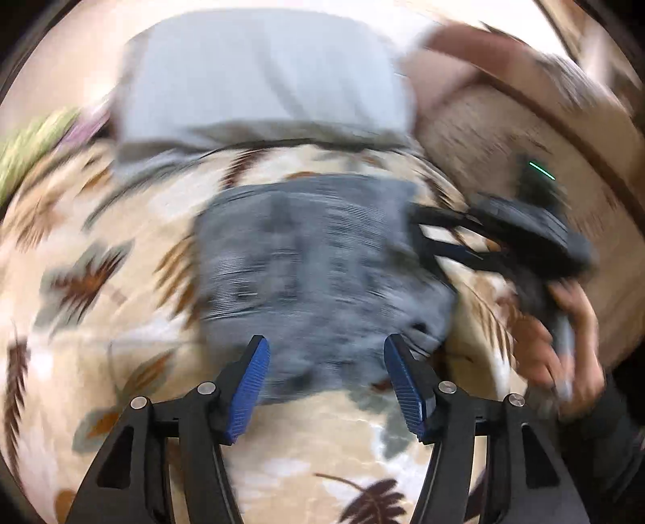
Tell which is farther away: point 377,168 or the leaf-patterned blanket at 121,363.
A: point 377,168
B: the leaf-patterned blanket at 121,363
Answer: A: point 377,168
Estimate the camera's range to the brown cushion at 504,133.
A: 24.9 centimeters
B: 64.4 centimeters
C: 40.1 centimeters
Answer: C: 40.1 centimeters
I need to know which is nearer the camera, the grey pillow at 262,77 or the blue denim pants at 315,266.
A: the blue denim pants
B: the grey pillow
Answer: A: the blue denim pants
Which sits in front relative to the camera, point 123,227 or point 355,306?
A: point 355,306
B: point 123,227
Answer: A: point 355,306
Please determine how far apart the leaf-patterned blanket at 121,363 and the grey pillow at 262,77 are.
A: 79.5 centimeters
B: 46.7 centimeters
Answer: B: 46.7 centimeters
